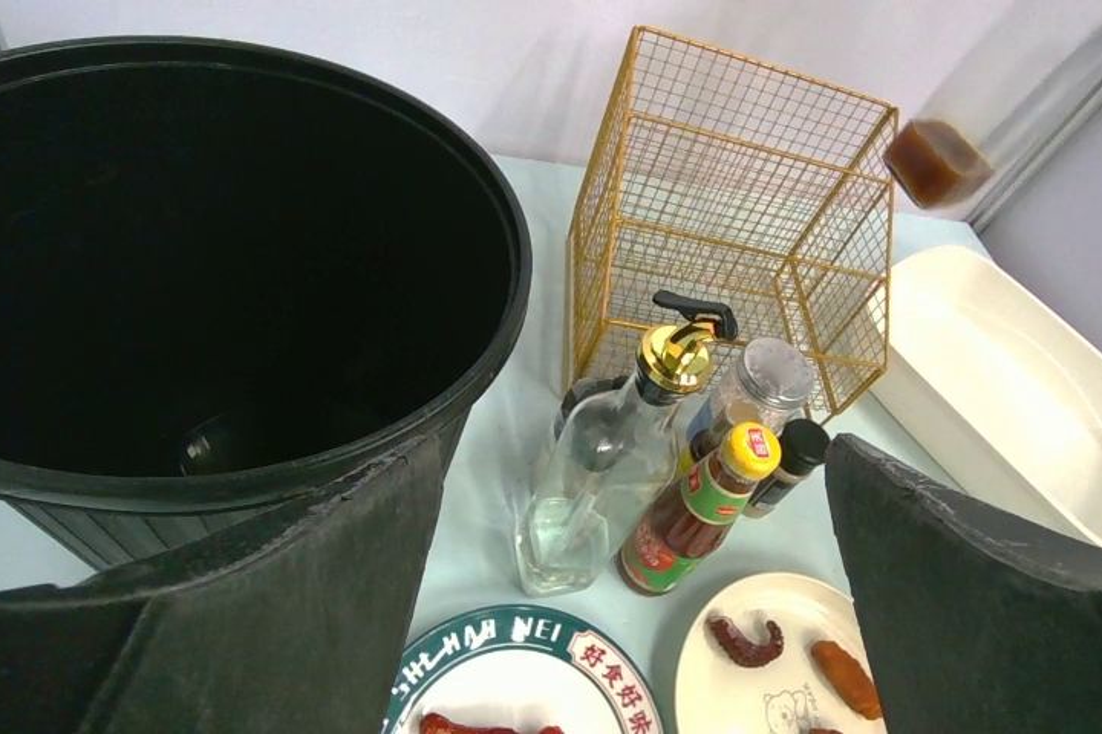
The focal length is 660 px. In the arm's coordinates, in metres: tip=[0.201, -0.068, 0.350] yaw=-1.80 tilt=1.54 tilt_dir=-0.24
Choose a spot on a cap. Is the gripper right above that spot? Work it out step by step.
Cap: pixel (750, 447)
Spot straight below the gripper: (471, 727)
Error right in the picture ≈ 0.118 m
Error up in the picture ≈ 0.117 m
Picture right, in the arm's axes = (cos(yaw), sin(yaw)) = (cos(-1.80), sin(-1.80)) = (-0.227, -0.974)
Picture up, in the arm's axes = (-sin(yaw), cos(yaw)) = (0.974, -0.227)
Move = error right * picture right + error up * picture up = 0.118 * (-0.227, -0.974) + 0.117 * (0.974, -0.227) = (0.087, -0.141) m
Target = tip + move = (0.201, -0.068) + (0.087, -0.141) = (0.288, -0.209) m
Distance to move = sqrt(0.087^2 + (-0.141)^2) = 0.166 m
Lined up (within 0.02 m)? 0.166 >= 0.02, so no
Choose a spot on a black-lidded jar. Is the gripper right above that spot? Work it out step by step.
Black-lidded jar: pixel (804, 439)
Spot straight below the gripper: (471, 727)
Error right in the picture ≈ 0.212 m
Error up in the picture ≈ 0.191 m
Picture right, in the arm's axes = (cos(yaw), sin(yaw)) = (cos(-1.80), sin(-1.80)) = (-0.227, -0.974)
Picture up, in the arm's axes = (-sin(yaw), cos(yaw)) = (0.974, -0.227)
Move = error right * picture right + error up * picture up = 0.212 * (-0.227, -0.974) + 0.191 * (0.974, -0.227) = (0.138, -0.250) m
Target = tip + move = (0.201, -0.068) + (0.138, -0.250) = (0.339, -0.318) m
Distance to move = sqrt(0.138^2 + (-0.250)^2) = 0.286 m
Lined up (within 0.02 m)? 0.286 >= 0.02, so no
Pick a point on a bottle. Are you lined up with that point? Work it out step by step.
Bottle: pixel (686, 523)
Spot straight below the gripper: (471, 727)
Error right in the picture ≈ 0.107 m
Error up in the picture ≈ 0.103 m
Picture right, in the arm's axes = (cos(yaw), sin(yaw)) = (cos(-1.80), sin(-1.80)) = (-0.227, -0.974)
Picture up, in the arm's axes = (-sin(yaw), cos(yaw)) = (0.974, -0.227)
Move = error right * picture right + error up * picture up = 0.107 * (-0.227, -0.974) + 0.103 * (0.974, -0.227) = (0.076, -0.128) m
Target = tip + move = (0.201, -0.068) + (0.076, -0.128) = (0.277, -0.196) m
Distance to move = sqrt(0.076^2 + (-0.128)^2) = 0.149 m
Lined up (within 0.02 m)? 0.149 >= 0.02, so no
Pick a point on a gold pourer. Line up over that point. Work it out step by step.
Gold pourer: pixel (674, 344)
Spot straight below the gripper: (471, 727)
Error right in the picture ≈ 0.045 m
Error up in the picture ≈ 0.113 m
Picture right, in the arm's axes = (cos(yaw), sin(yaw)) = (cos(-1.80), sin(-1.80)) = (-0.227, -0.974)
Picture up, in the arm's axes = (-sin(yaw), cos(yaw)) = (0.974, -0.227)
Move = error right * picture right + error up * picture up = 0.045 * (-0.227, -0.974) + 0.113 * (0.974, -0.227) = (0.100, -0.069) m
Target = tip + move = (0.201, -0.068) + (0.100, -0.069) = (0.301, -0.137) m
Distance to move = sqrt(0.100^2 + (-0.069)^2) = 0.121 m
Already lined up (within 0.02 m)? 0.121 >= 0.02, so no
